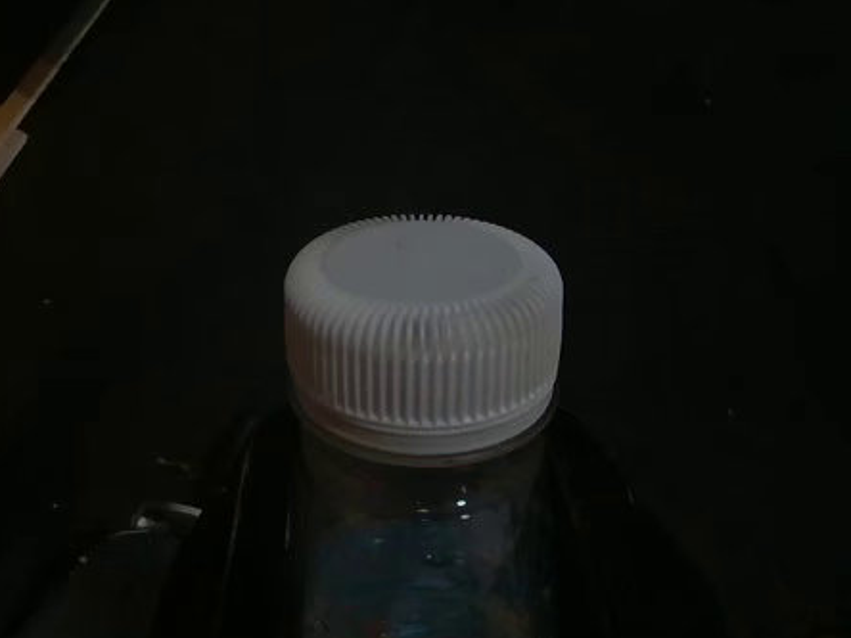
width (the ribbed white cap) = 2.6 centimeters.
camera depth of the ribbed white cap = 6.8 centimeters.
